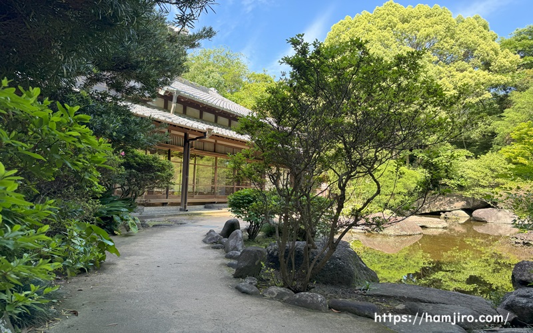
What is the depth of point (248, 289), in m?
3.770
